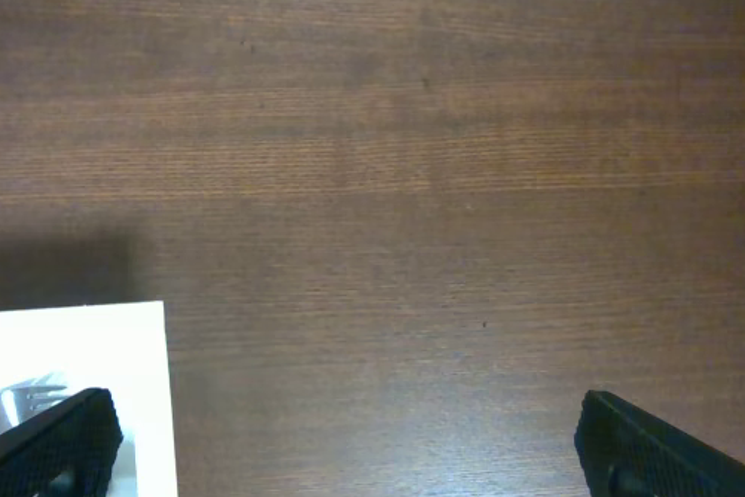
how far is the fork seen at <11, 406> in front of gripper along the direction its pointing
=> Approx. 13.3 centimetres.
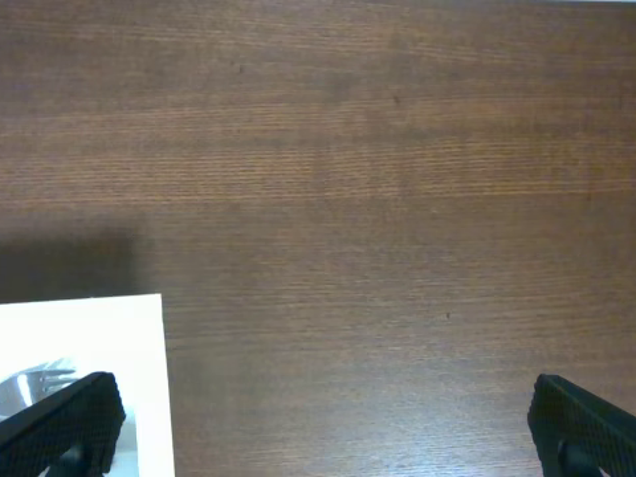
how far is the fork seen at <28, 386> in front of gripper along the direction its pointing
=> Approx. 13.3 centimetres.
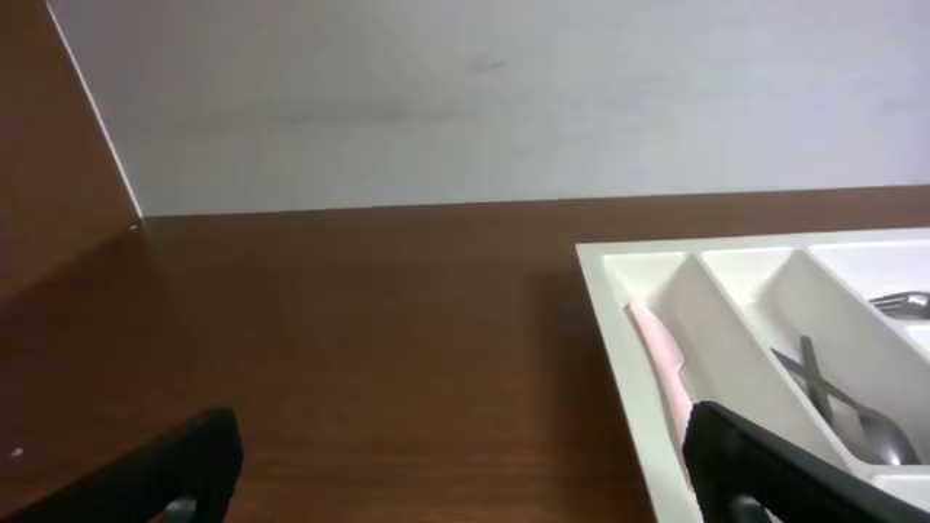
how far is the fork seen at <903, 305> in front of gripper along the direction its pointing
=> Approx. 24.9 centimetres.
